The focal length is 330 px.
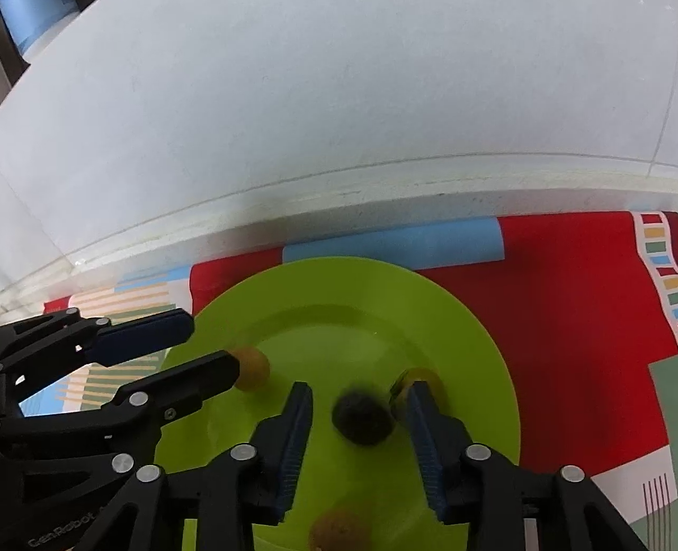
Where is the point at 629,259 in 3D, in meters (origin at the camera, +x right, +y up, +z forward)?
(0.216, 0.018, 0.172)

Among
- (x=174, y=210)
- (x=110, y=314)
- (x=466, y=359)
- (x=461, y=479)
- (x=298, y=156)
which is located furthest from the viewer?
(x=110, y=314)

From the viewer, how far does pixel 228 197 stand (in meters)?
0.231

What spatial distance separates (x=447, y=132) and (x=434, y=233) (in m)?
0.069

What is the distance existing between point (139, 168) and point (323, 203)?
0.479 feet

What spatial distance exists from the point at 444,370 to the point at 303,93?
175 mm

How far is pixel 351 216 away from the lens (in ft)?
0.733

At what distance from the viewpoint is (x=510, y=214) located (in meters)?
0.208

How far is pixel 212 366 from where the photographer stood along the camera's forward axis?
0.118 meters

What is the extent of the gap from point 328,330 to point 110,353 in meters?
0.126

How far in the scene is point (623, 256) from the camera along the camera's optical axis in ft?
0.571

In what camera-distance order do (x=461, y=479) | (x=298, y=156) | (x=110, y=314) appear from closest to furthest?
1. (x=461, y=479)
2. (x=298, y=156)
3. (x=110, y=314)

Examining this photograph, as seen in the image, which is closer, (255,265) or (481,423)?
(481,423)

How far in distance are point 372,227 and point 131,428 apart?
0.191 m

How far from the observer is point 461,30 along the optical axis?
132mm

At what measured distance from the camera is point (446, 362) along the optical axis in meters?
0.159

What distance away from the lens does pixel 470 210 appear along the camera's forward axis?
210 millimetres

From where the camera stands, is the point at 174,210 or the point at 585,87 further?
the point at 174,210

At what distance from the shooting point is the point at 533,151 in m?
0.186

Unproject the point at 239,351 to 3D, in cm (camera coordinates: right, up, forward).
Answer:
(-5.8, -4.3, 17.7)

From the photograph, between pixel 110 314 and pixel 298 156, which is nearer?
pixel 298 156

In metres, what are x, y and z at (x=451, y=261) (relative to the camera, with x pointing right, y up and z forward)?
(0.074, 0.010, 0.206)

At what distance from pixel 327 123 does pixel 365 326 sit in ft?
0.416
